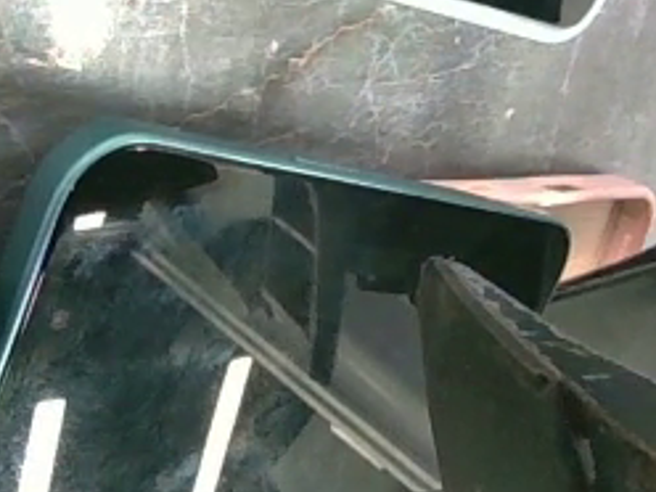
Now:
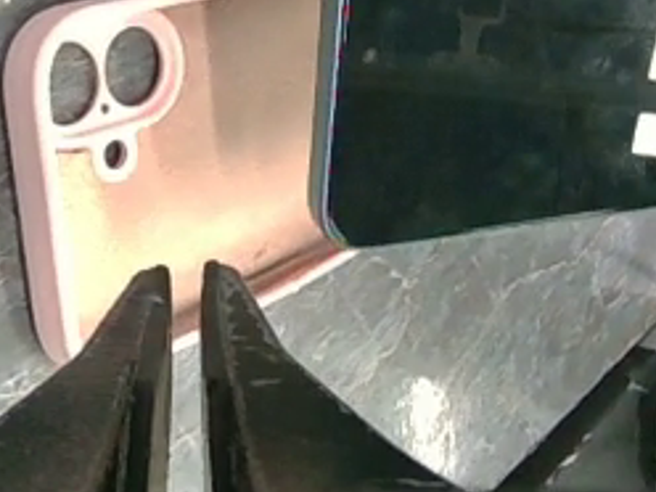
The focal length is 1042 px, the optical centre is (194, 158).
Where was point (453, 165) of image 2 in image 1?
hidden
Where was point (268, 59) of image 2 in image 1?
hidden
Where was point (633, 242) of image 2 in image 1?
out of view
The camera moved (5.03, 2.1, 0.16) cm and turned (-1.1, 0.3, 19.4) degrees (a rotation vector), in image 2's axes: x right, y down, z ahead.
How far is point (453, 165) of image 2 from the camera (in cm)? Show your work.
In image 1: hidden, so can't triangulate
Estimated depth ≈ 20.5 cm
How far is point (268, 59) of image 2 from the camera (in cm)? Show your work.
In image 1: hidden, so can't triangulate
Estimated depth ≈ 25.0 cm
